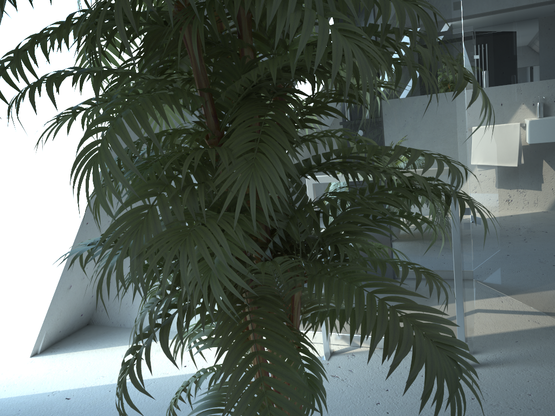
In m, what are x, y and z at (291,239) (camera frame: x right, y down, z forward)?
(0.03, 0.07, 1.05)

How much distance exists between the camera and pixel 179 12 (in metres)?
0.90

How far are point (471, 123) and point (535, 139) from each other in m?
0.52

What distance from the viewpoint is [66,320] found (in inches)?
109

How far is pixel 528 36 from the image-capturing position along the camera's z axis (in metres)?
2.30

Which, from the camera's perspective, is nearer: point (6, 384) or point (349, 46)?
point (349, 46)

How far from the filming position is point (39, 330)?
8.43 feet

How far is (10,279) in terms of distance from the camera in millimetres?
2576

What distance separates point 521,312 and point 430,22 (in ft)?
7.28

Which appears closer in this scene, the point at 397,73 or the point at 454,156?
the point at 397,73

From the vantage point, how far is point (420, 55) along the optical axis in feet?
6.47

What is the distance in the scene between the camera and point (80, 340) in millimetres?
2805

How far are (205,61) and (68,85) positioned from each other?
140 cm

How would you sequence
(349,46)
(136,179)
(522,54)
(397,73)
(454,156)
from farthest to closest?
(522,54), (454,156), (397,73), (136,179), (349,46)

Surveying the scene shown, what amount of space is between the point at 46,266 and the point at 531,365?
7.58ft

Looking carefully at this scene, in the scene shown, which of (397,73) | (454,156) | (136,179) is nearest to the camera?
(136,179)

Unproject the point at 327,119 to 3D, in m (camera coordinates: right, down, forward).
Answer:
(0.22, -0.40, 2.18)

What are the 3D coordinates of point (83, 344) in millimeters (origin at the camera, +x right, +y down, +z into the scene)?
(-1104, 780, 2740)

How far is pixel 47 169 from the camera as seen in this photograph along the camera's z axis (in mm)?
2308

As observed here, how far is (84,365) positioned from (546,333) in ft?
7.46

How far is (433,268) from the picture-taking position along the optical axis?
2129 millimetres

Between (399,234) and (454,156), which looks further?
(399,234)

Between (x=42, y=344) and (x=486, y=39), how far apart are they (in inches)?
116
